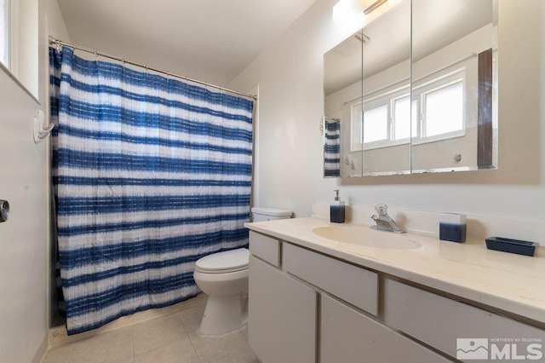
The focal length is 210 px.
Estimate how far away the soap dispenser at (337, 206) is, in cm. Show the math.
Edge pixels: (337, 189), (337, 223)
Physical span ≈ 19.8 cm
Span in the image = 223 - 189 = 34 px
Depth = focal length * physical span / span in the image = 210 * 19.8 / 34 = 122.3 cm
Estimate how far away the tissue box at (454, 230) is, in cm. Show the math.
Edge pixels: (452, 213), (452, 242)
Physical span ≈ 10.9 cm
Span in the image = 242 - 213 = 29 px
Depth = focal length * physical span / span in the image = 210 * 10.9 / 29 = 78.9 cm
